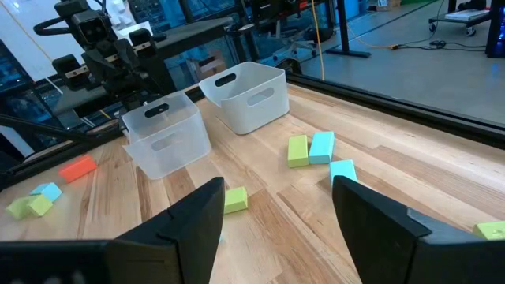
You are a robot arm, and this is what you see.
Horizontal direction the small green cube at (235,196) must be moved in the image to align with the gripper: right.
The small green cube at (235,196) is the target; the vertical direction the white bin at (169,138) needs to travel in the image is down.
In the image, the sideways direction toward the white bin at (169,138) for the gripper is left.
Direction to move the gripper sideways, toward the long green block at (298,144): right.
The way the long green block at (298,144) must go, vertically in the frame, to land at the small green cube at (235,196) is down.
